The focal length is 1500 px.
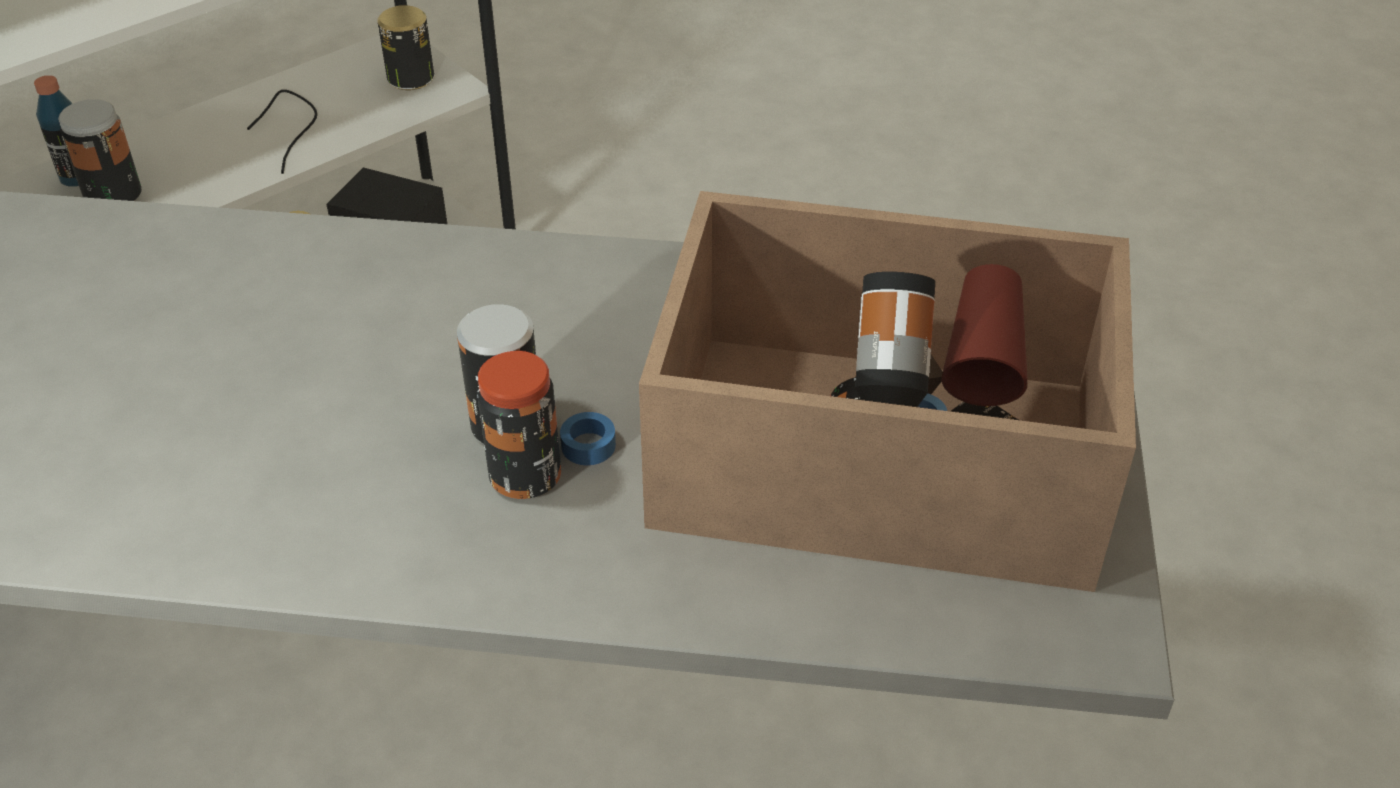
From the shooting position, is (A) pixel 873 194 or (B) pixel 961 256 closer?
(B) pixel 961 256

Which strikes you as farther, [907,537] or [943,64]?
[943,64]

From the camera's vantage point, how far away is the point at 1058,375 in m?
1.408

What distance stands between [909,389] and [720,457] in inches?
6.37

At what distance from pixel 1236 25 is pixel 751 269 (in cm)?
212.0

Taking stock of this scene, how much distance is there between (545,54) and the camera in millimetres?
3024

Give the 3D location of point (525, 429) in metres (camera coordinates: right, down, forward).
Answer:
(-0.145, 0.030, 1.248)

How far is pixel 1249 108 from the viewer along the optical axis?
113.37 inches

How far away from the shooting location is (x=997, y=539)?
3.990ft

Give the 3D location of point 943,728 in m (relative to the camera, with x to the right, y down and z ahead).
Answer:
(0.303, 0.416, 1.864)

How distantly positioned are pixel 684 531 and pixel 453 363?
311mm

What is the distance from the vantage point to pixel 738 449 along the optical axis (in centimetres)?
120.1

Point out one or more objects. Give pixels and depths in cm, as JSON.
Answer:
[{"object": "bottle", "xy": [895, 338], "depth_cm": 121.0}, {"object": "cup", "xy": [988, 338], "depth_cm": 124.2}]

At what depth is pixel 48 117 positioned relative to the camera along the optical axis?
207.2cm

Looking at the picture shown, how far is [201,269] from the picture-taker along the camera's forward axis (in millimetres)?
1545

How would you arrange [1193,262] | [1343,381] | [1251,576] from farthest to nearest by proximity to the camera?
[1193,262]
[1343,381]
[1251,576]

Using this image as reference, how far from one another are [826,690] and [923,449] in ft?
2.672

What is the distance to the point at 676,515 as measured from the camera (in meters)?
1.269
